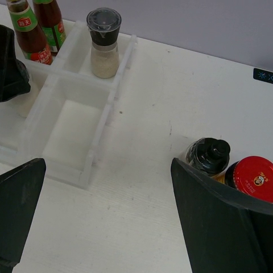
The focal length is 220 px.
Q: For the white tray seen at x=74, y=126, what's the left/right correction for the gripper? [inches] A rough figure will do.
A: Left: 3 inches
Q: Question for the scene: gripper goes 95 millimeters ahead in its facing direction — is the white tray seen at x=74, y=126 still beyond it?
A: Yes
